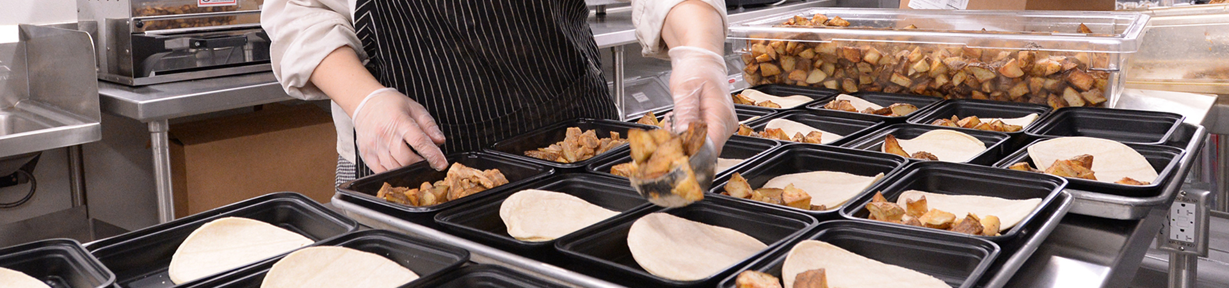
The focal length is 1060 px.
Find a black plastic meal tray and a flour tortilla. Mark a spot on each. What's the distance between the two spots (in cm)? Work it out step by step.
Black plastic meal tray: at (964, 186), depth ≈ 119.0 cm
Flour tortilla: at (229, 248), depth ≈ 105.8 cm
Difference in the image plane ≈ 78.1 cm
Depth difference = 119.0 - 105.8 = 13.2 cm
Straight-line distance = √(difference in the image plane² + depth difference²) = √(78.1² + 13.2²) = 79.2 cm
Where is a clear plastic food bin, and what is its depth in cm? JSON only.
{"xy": [944, 52], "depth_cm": 163.3}
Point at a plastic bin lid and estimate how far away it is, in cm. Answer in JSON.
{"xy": [963, 30], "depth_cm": 176.2}
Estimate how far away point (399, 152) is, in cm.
126.4
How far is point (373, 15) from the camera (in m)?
1.376
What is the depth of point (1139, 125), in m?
1.447
